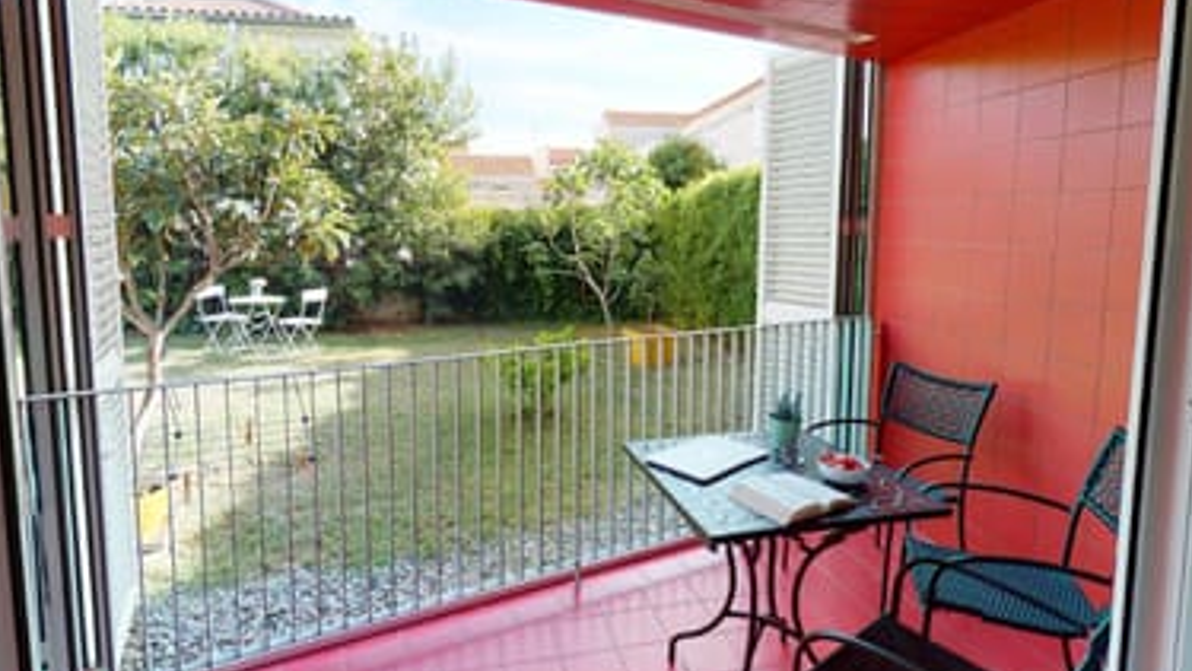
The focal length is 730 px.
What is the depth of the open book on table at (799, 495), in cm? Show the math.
Edge pixels: (739, 475), (846, 508)
Actual size: about 28.6 cm
Size in pixels = sqrt((846 - 739)^2 + (508 - 475)^2) = 112 px
Depth = focal length * actual size / size in pixels = 730 * 28.6 / 112 = 186.4 cm
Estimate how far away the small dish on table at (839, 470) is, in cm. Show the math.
Edge pixels: (815, 462), (869, 474)
Actual size: about 15.3 cm
Size in pixels = sqrt((869 - 815)^2 + (474 - 462)^2) = 55 px
Depth = focal length * actual size / size in pixels = 730 * 15.3 / 55 = 203.1 cm
